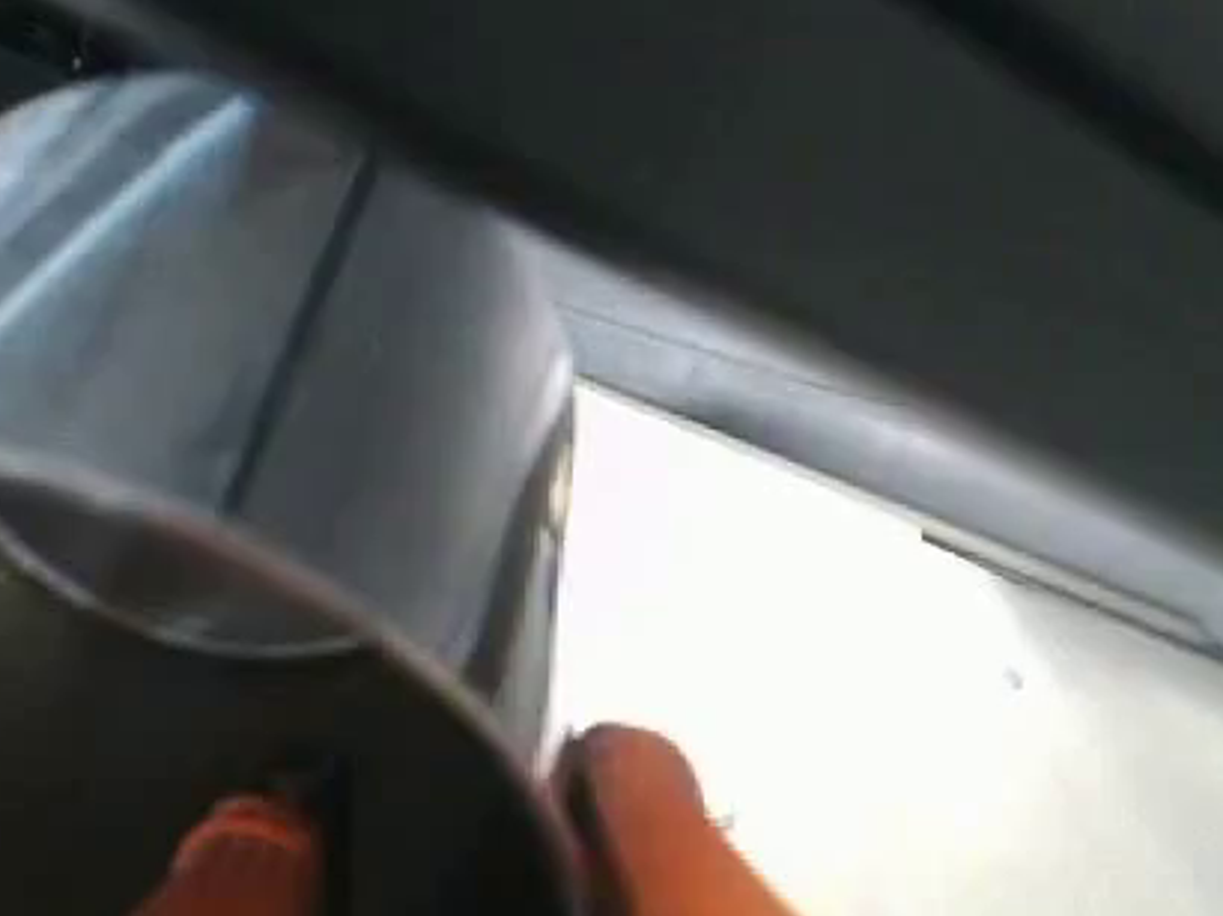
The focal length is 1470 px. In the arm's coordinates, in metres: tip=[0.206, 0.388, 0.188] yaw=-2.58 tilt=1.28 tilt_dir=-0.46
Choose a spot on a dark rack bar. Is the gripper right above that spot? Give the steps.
Dark rack bar: at (869, 189)
Spot straight below the gripper: right of the image
Error right in the image ≈ 0.077 m, ignoring height (the point only appears left of the landing spot because of the viewpoint)
Error up in the image ≈ -0.007 m
Image right, in the arm's axes = (cos(yaw), sin(yaw)) = (cos(-2.58), sin(-2.58)) = (-0.846, -0.533)
Image up, in the arm's axes = (-sin(yaw), cos(yaw)) = (0.533, -0.846)
Move = error right × image right + error up × image up = 0.077 × (-0.846, -0.533) + (-0.007) × (0.533, -0.846) = (-0.069, -0.035) m
Target = tip + move = (0.206, 0.388) + (-0.069, -0.035) = (0.137, 0.353) m
Length of the move = √((-0.069)² + (-0.035)²) = 0.077 m
Lined up (within 0.02 m)? 0.077 ≥ 0.02, so no
